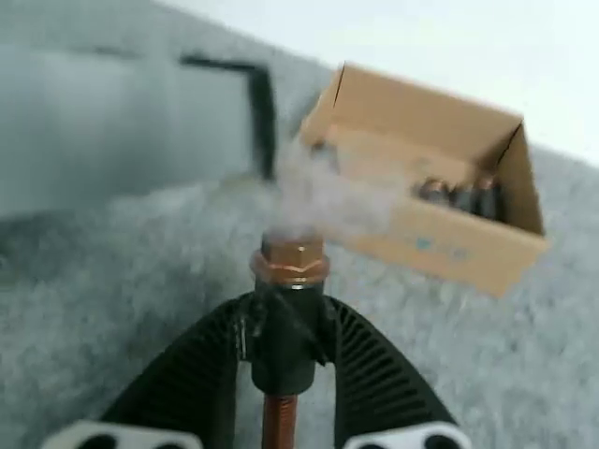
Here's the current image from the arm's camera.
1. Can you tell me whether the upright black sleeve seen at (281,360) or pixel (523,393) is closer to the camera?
The upright black sleeve seen at (281,360).
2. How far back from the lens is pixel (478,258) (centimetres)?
24.6 centimetres.
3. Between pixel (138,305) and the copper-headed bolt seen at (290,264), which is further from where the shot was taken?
Pixel (138,305).
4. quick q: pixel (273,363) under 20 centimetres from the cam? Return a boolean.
True
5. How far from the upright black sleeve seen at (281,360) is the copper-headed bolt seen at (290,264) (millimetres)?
26 millimetres.
